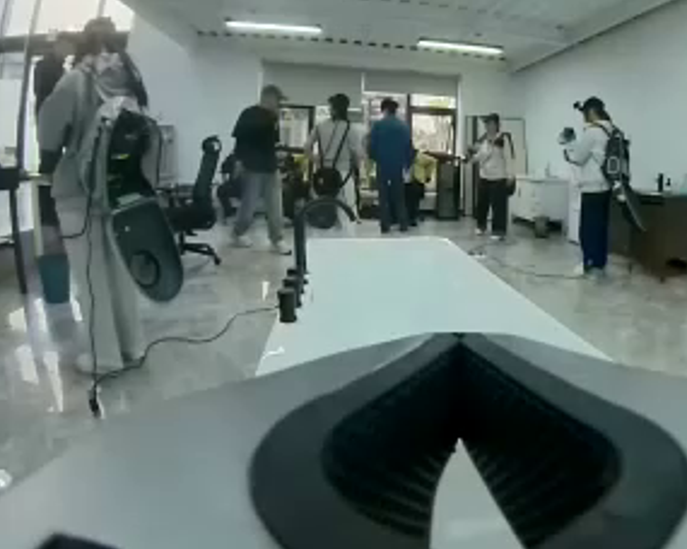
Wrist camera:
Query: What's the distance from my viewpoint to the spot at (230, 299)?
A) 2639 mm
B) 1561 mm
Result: A
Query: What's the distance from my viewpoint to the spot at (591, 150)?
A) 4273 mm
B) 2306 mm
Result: B
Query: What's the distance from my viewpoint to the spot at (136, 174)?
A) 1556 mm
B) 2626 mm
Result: A
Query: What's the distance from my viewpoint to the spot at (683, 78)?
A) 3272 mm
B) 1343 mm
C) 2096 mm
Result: C
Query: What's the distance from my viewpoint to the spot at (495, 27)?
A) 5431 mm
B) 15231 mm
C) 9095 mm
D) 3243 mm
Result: D
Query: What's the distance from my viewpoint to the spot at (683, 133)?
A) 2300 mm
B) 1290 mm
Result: A
